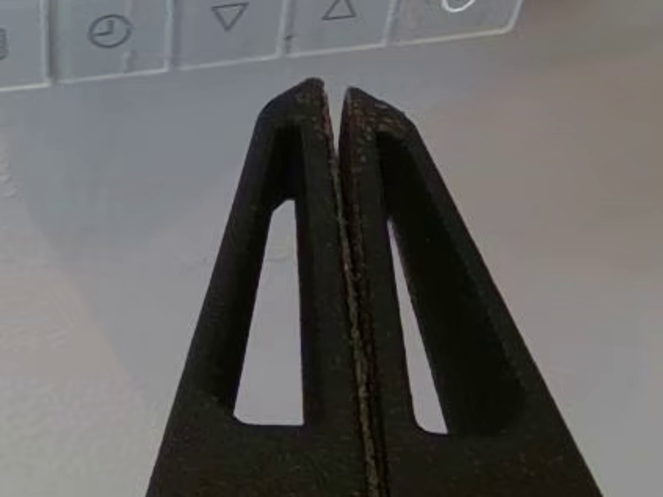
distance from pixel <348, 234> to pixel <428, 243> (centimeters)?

0.9

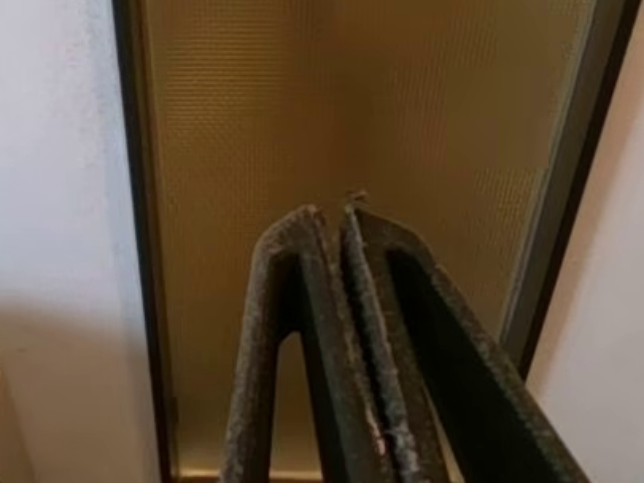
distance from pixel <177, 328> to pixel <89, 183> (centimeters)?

13.9

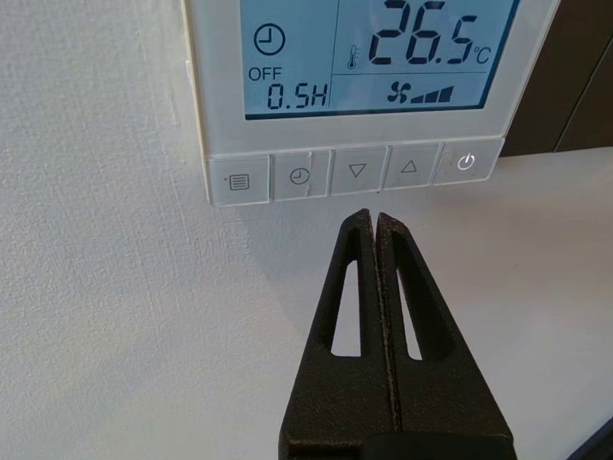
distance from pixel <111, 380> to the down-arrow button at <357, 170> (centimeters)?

13.7

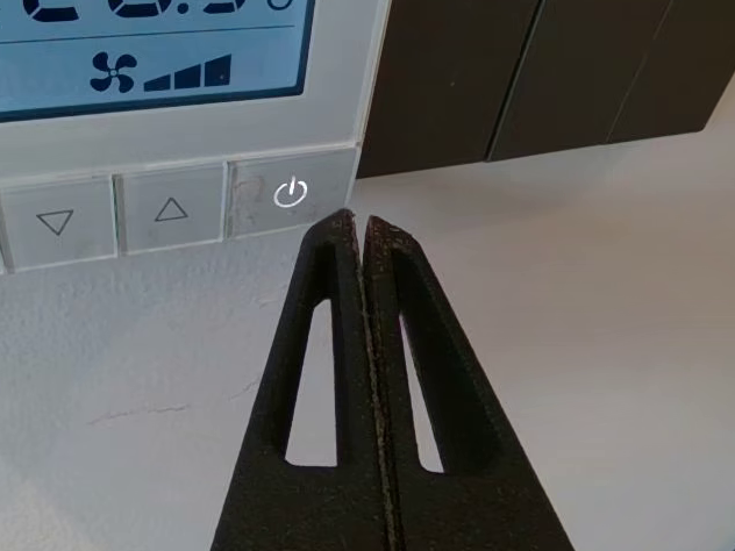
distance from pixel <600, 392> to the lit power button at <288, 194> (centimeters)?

17.0

